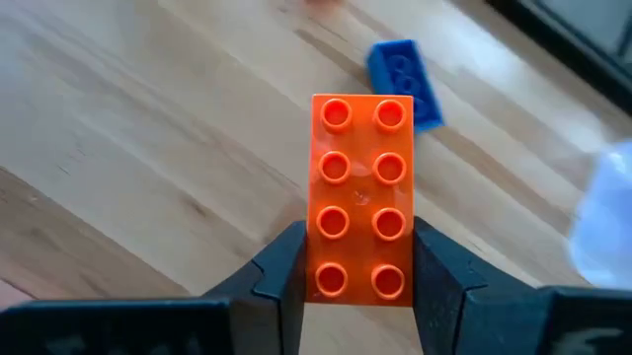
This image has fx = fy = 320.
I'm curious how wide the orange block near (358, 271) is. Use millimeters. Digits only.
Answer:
29
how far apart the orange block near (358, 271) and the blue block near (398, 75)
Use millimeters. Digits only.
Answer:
172
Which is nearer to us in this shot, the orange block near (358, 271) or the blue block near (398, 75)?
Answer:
orange block
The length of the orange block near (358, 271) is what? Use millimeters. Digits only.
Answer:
59
